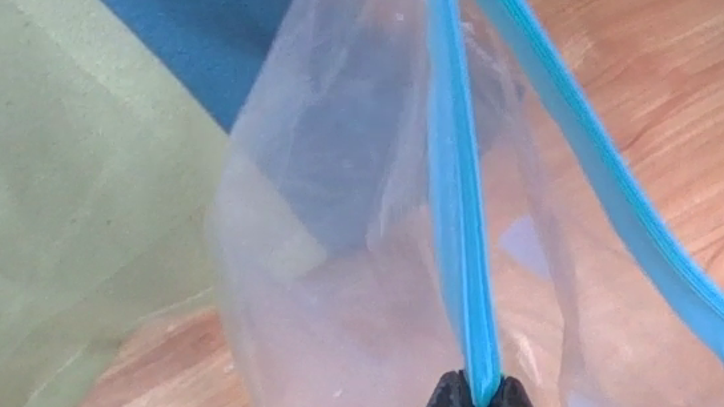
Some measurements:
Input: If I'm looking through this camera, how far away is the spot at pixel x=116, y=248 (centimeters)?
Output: Approximately 25.7cm
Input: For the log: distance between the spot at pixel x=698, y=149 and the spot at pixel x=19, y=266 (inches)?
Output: Approximately 10.9in
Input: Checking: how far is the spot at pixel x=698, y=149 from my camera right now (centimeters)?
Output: Approximately 37.5cm
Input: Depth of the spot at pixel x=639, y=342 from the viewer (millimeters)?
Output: Approximately 370mm
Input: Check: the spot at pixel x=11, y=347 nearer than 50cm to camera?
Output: Yep
